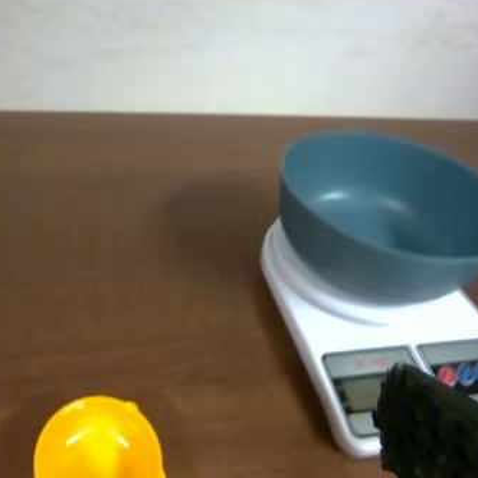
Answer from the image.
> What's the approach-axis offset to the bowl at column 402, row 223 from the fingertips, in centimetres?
29.5 cm.
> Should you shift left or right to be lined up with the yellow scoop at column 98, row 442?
Left.
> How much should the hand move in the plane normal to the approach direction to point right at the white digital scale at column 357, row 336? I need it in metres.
Right: 0.132 m, down: 0.146 m.
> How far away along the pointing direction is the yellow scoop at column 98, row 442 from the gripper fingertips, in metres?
0.102 m.
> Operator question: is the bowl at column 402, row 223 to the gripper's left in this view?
No.
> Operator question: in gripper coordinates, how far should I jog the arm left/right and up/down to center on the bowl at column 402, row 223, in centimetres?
Right: 20.3 cm, down: 11.1 cm.
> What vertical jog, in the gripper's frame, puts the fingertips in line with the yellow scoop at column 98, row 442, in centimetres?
Down: 14.7 cm.
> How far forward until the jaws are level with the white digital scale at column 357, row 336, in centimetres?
18.8 cm.
